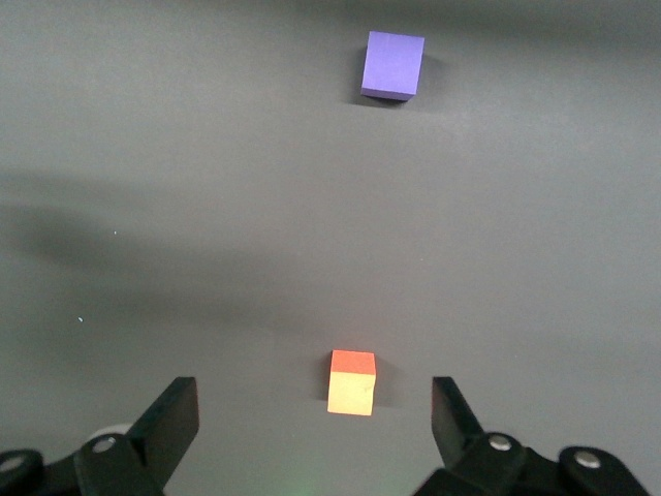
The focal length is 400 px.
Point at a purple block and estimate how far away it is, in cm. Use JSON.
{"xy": [392, 63], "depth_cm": 44.0}
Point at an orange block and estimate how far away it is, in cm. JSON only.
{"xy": [351, 382], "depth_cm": 53.2}
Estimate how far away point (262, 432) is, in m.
0.62
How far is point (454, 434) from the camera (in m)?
0.12
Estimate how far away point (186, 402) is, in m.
0.14
